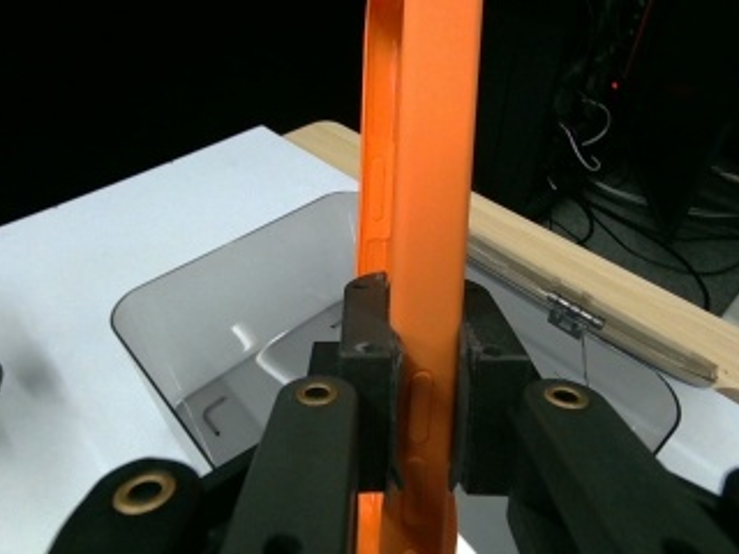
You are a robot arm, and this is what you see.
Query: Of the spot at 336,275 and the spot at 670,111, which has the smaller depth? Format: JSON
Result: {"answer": "spot at 336,275"}
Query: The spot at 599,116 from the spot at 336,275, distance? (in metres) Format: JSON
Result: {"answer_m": 1.56}
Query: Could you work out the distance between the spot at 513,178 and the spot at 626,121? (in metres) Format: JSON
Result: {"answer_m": 0.55}
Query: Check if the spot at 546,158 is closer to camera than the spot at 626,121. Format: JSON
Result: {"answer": true}
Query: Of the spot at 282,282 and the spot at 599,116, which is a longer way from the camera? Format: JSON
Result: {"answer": "spot at 599,116"}
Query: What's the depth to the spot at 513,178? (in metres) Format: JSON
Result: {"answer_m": 1.53}
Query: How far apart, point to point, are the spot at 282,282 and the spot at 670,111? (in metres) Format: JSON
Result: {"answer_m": 1.55}
